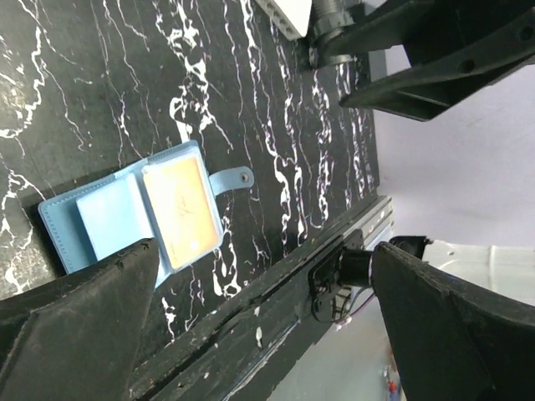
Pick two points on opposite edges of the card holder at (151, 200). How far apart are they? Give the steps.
Real size ≈ 9.6 cm
Opposite edges: (133, 164), (178, 269)
Size in pixels = √((178 − 133)² + (269 − 164)²) = 114 px
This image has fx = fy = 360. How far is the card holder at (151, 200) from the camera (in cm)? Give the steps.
Distance = focal length × real size ÷ size in pixels = 360 × 9.6 ÷ 114 = 30.3 cm
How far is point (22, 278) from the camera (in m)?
0.231
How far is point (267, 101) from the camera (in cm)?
45.0
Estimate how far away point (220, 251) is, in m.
0.384
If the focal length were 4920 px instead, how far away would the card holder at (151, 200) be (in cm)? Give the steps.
Distance = focal length × real size ÷ size in pixels = 4920 × 9.6 ÷ 114 = 414.3 cm
